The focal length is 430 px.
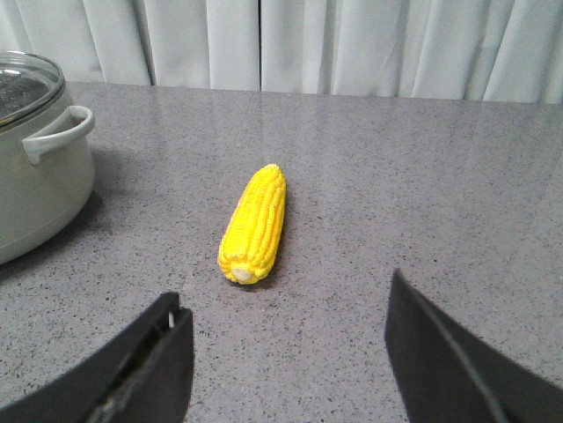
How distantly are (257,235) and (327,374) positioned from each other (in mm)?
128

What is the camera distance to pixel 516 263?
42.5cm

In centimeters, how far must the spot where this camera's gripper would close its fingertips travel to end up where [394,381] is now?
24.4

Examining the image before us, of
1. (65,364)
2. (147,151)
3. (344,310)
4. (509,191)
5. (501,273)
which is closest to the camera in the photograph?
(65,364)

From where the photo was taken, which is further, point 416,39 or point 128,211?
point 416,39

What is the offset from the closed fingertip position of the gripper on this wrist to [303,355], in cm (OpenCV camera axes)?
(1.6, 8.8, 22.3)

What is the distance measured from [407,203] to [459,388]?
45.0cm

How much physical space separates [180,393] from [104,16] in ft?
2.457

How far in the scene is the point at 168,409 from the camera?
0.097m

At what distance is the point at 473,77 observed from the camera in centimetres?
73.7

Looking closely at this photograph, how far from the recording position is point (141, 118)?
677mm

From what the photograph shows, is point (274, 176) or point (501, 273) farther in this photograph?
point (274, 176)

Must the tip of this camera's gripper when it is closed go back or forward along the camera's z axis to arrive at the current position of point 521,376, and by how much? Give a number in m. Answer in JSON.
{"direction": "back", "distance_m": 0.045}

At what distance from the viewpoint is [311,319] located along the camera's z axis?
1.205 ft

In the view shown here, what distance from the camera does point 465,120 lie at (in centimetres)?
68.5

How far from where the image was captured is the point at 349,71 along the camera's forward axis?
0.743m

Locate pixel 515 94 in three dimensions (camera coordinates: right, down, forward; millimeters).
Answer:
(403, -182, 746)

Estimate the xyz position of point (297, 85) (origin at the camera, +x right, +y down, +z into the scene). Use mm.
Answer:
(34, -206, 771)

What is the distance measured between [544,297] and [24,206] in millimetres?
467

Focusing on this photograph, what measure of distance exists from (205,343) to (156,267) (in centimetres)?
10.3

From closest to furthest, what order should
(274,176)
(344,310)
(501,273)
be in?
(344,310)
(501,273)
(274,176)

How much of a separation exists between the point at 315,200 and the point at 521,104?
0.463 meters

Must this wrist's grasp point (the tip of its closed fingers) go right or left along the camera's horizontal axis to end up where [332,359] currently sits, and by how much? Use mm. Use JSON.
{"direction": "right", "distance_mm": 39}

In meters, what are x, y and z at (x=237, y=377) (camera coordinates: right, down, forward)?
(-0.031, 0.131, 0.323)

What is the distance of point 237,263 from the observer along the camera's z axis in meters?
0.374

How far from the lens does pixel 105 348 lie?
85mm

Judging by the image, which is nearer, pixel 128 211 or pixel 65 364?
pixel 65 364
